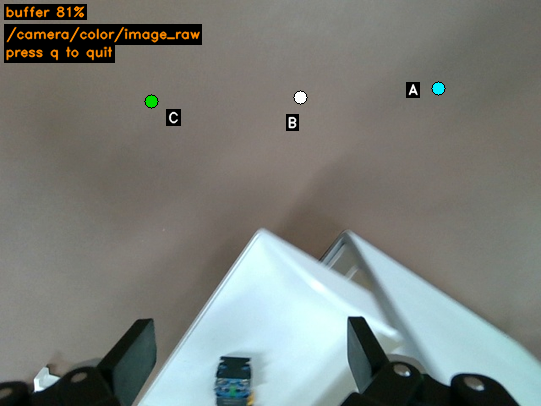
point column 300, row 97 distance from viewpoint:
40.4 centimeters
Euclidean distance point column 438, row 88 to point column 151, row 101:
35.6 centimeters
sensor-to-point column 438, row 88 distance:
40.3 centimeters
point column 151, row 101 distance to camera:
40.3 centimeters
